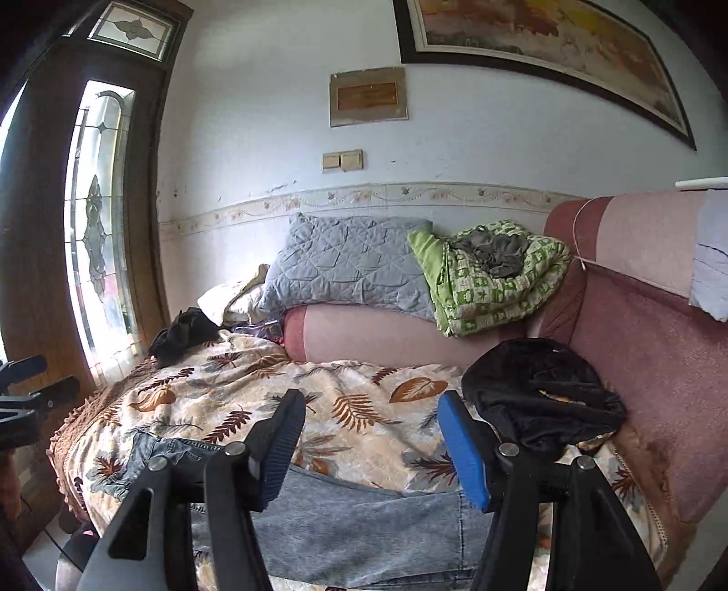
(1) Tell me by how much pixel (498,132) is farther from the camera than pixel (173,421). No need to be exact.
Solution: 13 inches.
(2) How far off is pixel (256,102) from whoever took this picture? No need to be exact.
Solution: 38 inches.
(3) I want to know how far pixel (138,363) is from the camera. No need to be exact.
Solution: 42 inches.
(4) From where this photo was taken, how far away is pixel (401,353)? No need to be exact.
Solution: 34 inches.
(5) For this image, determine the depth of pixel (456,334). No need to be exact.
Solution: 30 inches.
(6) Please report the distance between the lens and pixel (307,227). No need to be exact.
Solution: 40 inches.
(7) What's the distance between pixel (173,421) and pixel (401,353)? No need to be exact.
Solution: 27 inches.
